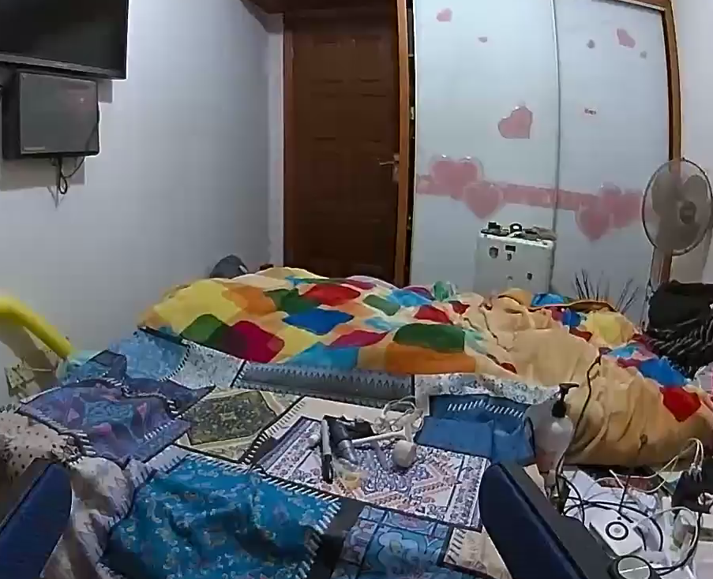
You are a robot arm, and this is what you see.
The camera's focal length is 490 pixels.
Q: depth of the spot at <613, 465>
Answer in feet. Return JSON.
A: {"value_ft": 2.6}
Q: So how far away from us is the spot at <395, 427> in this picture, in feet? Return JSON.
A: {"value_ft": 2.5}
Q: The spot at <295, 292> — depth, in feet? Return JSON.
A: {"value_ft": 4.6}
